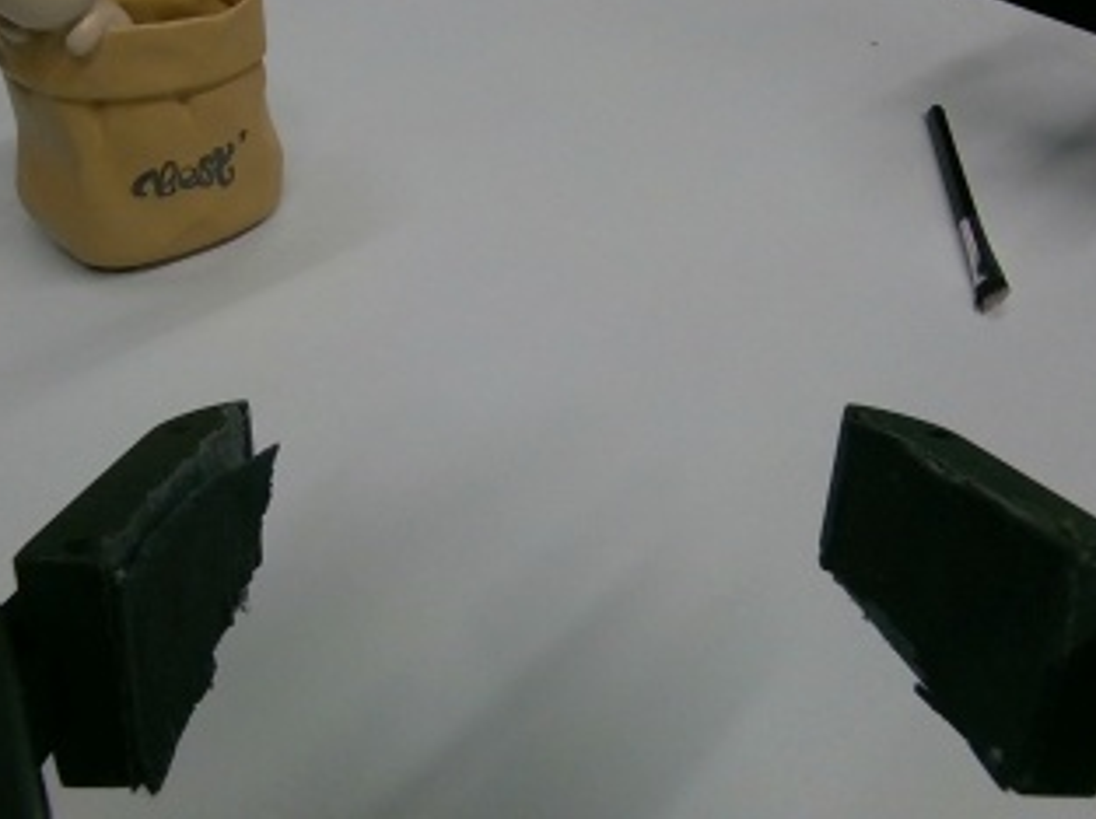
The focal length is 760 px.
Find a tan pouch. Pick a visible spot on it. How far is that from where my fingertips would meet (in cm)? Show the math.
Where the fingertips would meet: at (545, 442), depth ≈ 11.2 cm
Tan pouch: at (138, 145), depth ≈ 22.0 cm
Forward = object depth - fingertip depth = 22.0 - 11.2 = 10.8 cm
Right of the fingertips ≈ -10.8 cm
Down from the fingertips ≈ -8.0 cm
Straight-line distance = sqrt(forward^2 + right^2 + down^2) = sqrt(10.8^2 + (-10.8)^2 + (-8.0)^2) = 17.2 cm
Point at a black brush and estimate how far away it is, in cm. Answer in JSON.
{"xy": [964, 204], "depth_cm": 32.3}
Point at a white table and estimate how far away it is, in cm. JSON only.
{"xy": [576, 292], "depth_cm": 26.8}
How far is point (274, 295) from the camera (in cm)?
25.2
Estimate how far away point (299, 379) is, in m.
0.229
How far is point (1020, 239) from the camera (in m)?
0.321
